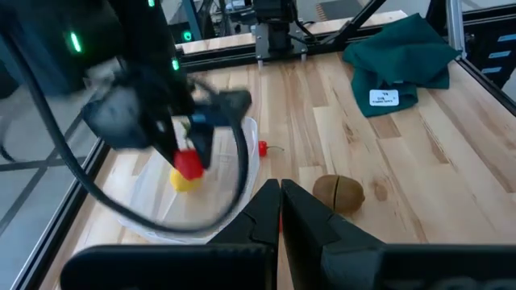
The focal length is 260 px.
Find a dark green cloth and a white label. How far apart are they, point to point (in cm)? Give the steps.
Dark green cloth: at (400, 60), depth: about 49.9 cm
White label: at (382, 97), depth: about 50.1 cm
Gap in the image plane: about 8.0 cm
Depth gap = 50.1 - 49.9 = 0.2 cm
Total distance = sqrt(gap in the image plane^2 + depth gap^2) = sqrt(8.0^2 + 0.2^2) = 8.0 cm
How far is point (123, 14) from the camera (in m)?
0.199
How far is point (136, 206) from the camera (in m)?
0.418
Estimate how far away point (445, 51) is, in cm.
50.4
